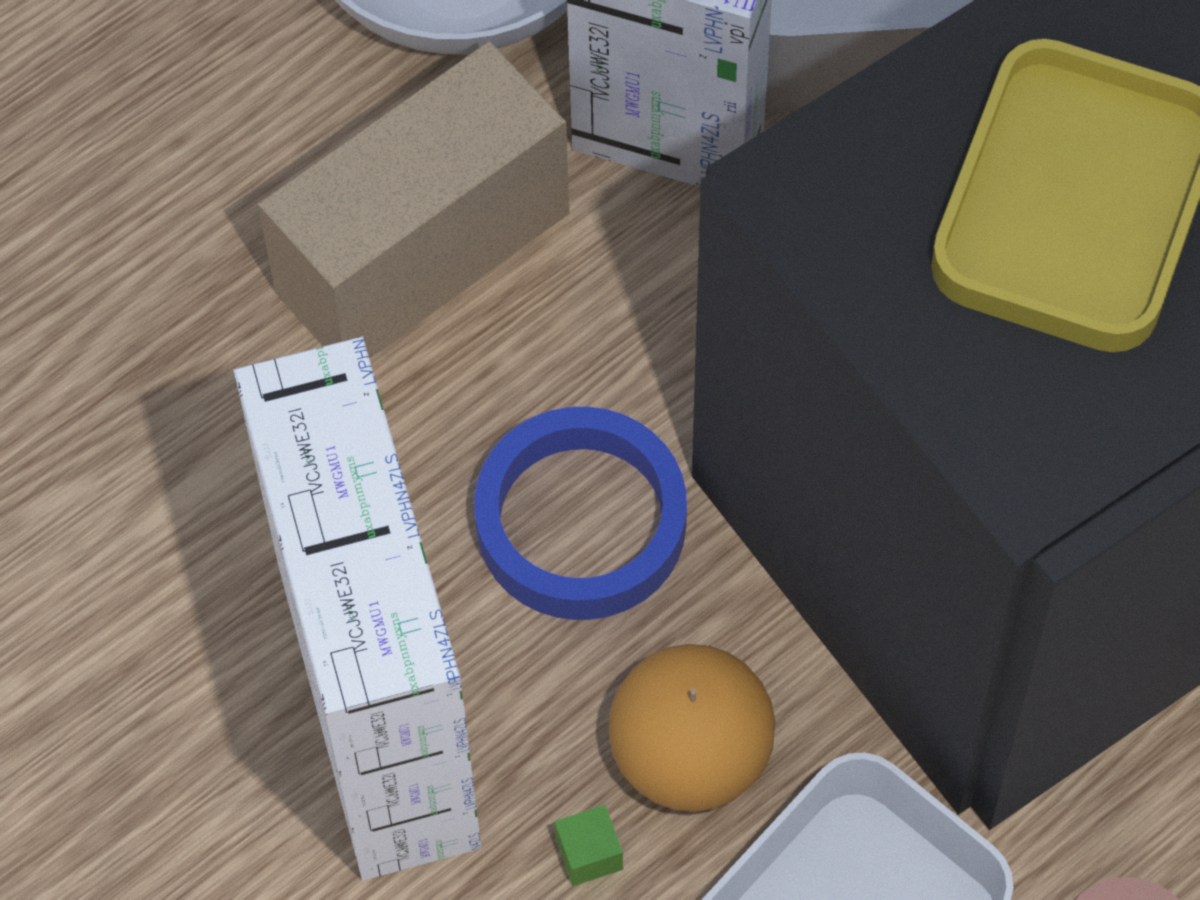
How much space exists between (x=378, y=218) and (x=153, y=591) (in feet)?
0.665

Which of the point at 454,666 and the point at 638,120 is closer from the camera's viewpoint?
the point at 454,666

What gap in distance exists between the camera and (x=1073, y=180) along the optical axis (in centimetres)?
144.3

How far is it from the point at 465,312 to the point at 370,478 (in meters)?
0.281

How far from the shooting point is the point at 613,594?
1.655m

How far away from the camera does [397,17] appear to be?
1.804 m

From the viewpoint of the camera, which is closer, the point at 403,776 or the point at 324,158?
the point at 403,776

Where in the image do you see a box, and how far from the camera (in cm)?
(362,606), 145.2 cm

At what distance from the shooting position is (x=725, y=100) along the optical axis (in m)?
1.689

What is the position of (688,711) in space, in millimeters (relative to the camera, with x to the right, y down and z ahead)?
(39, 114, 1583)

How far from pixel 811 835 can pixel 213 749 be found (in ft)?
0.899

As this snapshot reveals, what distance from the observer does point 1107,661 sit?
4.970 ft

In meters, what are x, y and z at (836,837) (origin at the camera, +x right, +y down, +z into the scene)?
(0.106, 0.174, 1.627)

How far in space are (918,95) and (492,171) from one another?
27.5cm

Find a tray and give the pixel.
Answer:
[1074, 196]

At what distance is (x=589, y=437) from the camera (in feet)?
5.577

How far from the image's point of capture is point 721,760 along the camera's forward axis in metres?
1.584

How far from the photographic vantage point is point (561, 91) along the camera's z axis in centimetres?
179.5
